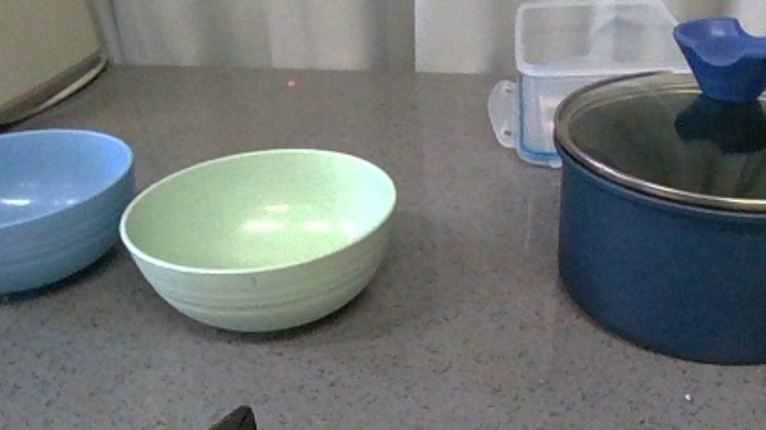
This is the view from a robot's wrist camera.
Query: Measure the width of the green bowl near (257, 242) from the image. (in inches)
Result: ~4.8 in.
Query: Work out how far the blue bowl near (31, 221) is from the camera's viewpoint. (in inches)
Result: ~14.2 in.
